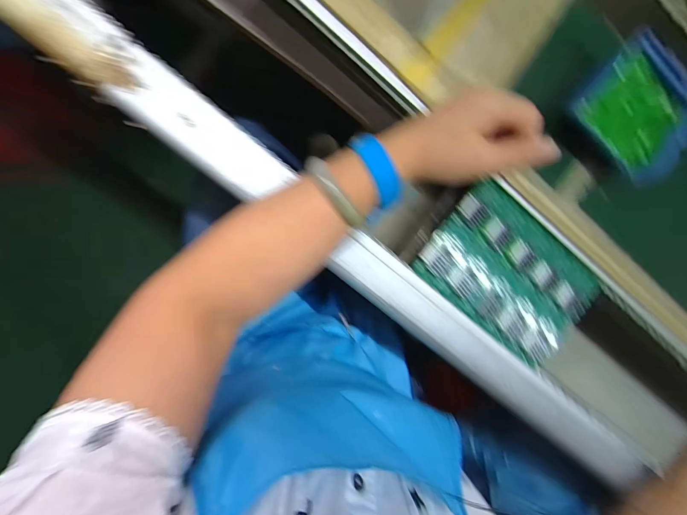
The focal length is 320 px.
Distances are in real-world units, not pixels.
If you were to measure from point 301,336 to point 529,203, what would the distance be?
314 mm

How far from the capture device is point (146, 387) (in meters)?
0.214

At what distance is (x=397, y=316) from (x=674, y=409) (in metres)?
0.506

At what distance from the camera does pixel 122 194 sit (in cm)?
115.8

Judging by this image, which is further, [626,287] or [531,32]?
[626,287]

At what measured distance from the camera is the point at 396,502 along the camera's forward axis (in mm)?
231

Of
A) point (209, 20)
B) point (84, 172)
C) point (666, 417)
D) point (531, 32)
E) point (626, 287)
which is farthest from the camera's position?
point (84, 172)

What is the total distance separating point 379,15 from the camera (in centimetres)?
31.9

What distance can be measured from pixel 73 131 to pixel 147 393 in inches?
48.92

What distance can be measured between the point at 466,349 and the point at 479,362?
2.1cm

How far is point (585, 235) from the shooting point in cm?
34.0

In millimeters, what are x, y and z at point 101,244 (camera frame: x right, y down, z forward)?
(-891, -49, 1182)

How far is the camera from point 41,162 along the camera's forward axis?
1.068m

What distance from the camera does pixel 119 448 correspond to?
0.169m

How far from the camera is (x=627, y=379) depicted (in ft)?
1.640

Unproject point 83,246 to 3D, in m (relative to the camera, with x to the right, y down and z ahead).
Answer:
(-0.952, -0.040, 1.176)

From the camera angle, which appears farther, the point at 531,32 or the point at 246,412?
the point at 531,32

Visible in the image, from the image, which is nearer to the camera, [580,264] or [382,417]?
[382,417]

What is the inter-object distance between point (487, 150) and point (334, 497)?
0.269 m

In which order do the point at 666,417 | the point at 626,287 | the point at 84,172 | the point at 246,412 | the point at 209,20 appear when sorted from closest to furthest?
1. the point at 246,412
2. the point at 626,287
3. the point at 666,417
4. the point at 209,20
5. the point at 84,172

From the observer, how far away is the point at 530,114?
0.802ft

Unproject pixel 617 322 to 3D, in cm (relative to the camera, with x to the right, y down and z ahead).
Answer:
(34.9, 8.2, 40.9)

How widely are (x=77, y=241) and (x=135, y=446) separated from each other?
131.9 centimetres
